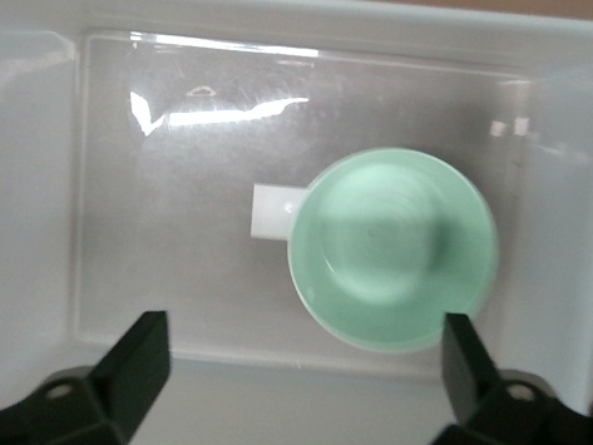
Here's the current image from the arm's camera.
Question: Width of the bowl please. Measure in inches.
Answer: 4.9 in

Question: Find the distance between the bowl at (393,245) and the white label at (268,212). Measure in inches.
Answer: 3.4 in

